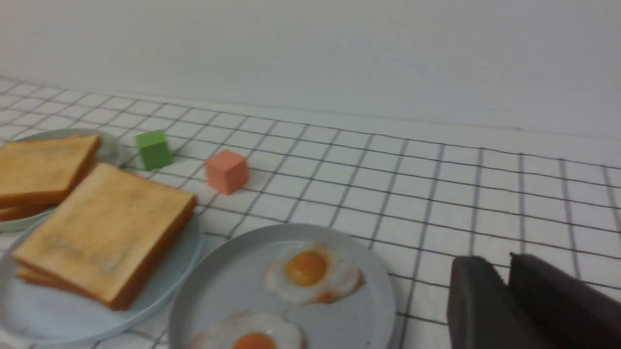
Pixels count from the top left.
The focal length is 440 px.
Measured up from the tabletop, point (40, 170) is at 4.5 cm.
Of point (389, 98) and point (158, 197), point (158, 197) is higher.
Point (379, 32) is 12.7 cm above the tabletop.
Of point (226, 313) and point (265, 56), point (265, 56) is higher.
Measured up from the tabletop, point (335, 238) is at 1.5 cm.
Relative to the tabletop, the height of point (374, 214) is 0.0 cm.
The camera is 31.9 cm above the tabletop.
